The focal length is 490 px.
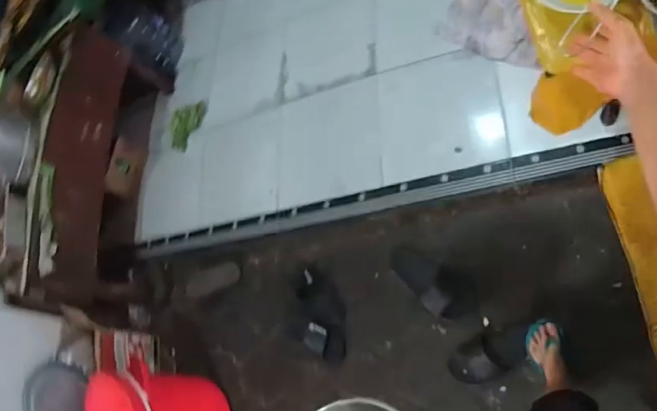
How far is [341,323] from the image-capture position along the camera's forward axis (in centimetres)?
148.0

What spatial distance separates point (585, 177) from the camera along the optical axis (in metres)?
1.225

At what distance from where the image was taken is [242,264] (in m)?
1.701

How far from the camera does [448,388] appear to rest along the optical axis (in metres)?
1.277

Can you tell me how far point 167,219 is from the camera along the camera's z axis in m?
1.871

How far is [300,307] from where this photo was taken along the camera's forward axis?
1543mm

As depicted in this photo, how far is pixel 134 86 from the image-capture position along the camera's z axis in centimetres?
191.6

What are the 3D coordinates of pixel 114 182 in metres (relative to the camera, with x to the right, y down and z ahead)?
(-0.923, -0.082, 1.936)

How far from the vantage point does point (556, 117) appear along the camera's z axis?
0.731 m

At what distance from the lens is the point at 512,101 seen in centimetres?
131.7
